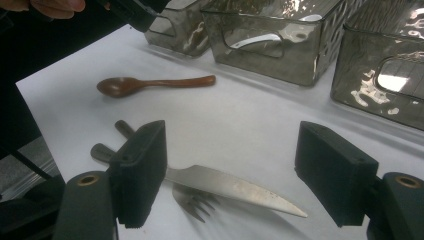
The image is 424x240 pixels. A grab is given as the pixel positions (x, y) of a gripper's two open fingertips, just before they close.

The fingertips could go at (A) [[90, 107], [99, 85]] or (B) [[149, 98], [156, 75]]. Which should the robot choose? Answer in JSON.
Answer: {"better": "B", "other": "slips"}

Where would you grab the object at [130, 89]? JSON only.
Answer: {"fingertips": [[133, 74], [135, 99]]}

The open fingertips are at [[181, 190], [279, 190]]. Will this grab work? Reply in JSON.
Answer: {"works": false, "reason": "finger_hits_object"}

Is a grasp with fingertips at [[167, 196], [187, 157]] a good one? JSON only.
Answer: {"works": false, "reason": "off_balance"}

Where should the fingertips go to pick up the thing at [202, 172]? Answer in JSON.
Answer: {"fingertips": [[220, 215], [237, 170]]}

